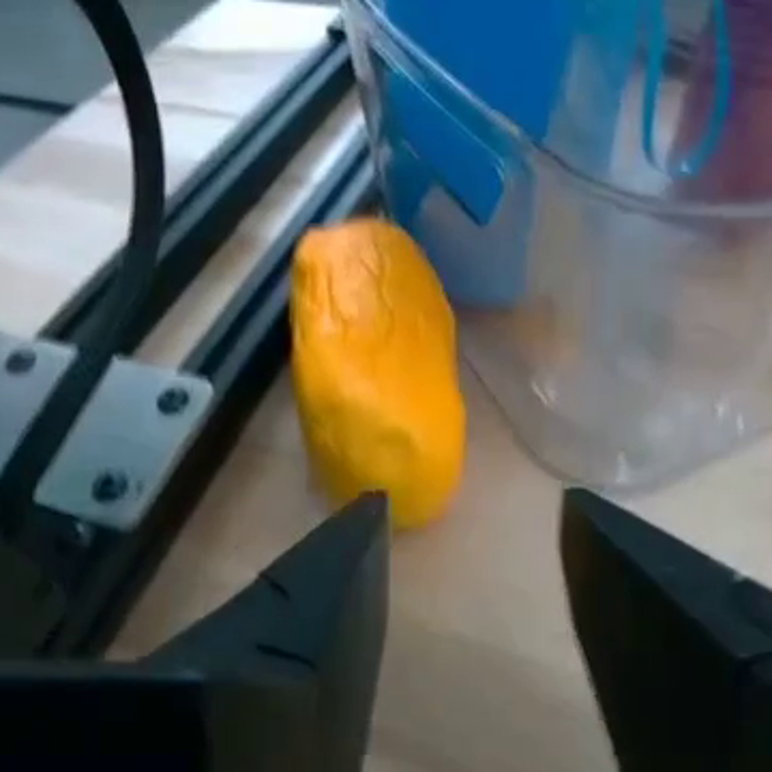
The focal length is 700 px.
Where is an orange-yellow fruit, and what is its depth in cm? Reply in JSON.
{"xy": [374, 357], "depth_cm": 17.8}
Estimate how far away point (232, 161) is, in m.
0.292
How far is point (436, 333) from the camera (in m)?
0.191
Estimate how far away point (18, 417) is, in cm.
19.8
